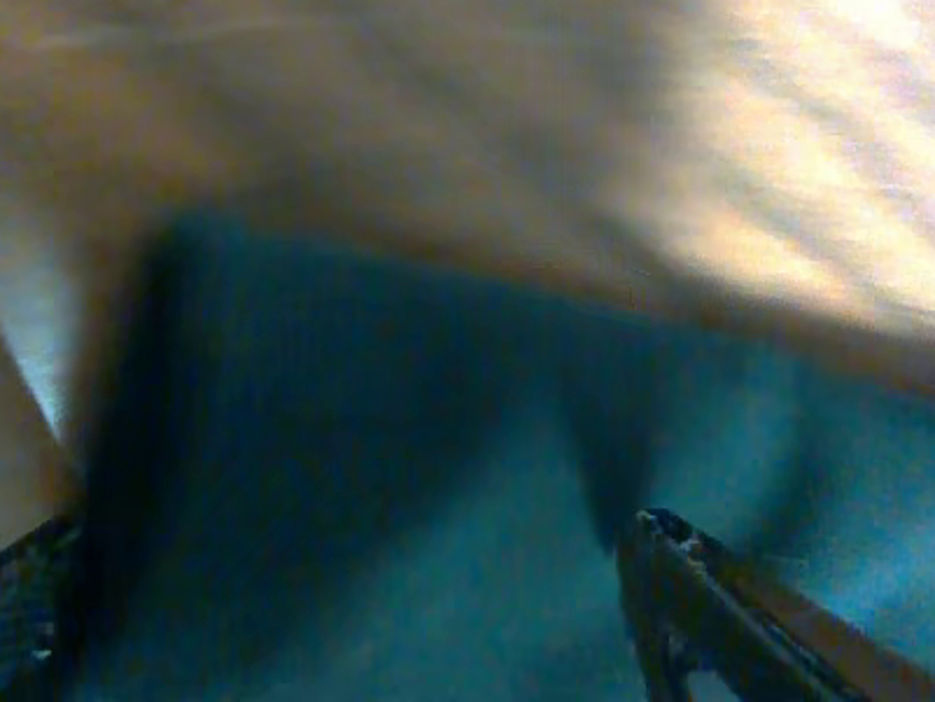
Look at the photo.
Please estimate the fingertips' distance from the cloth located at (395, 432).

0.7 in.

